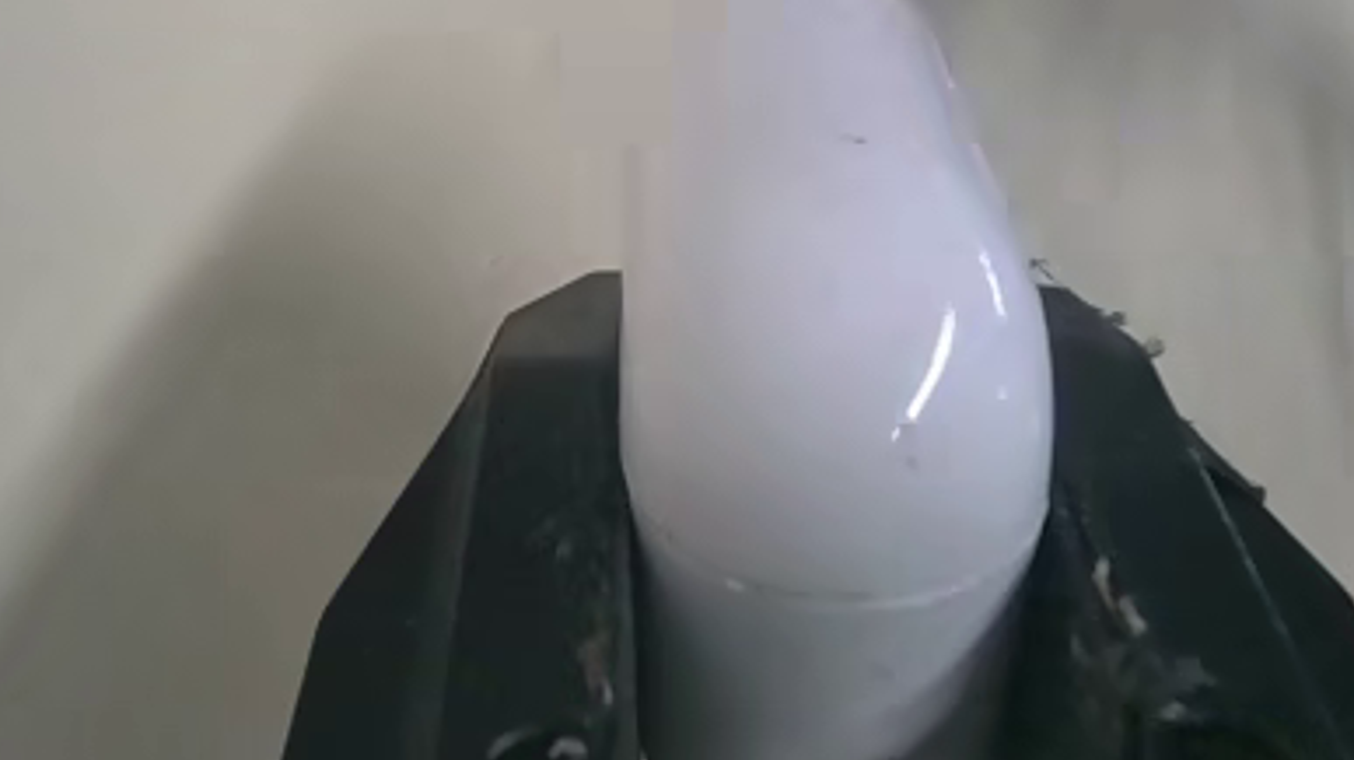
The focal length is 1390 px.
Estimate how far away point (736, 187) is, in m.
0.068
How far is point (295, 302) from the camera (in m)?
0.133
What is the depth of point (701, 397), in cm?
6.2
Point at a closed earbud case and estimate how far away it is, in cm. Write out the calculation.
Location: (834, 415)
Opposite edges: (621, 422), (1051, 422)
Size in pixels = 1051 − 621 = 430 px
True size ≈ 2.0 cm
Distance = focal length × true size / size in pixels = 1390 × 2.0 / 430 = 6.5 cm
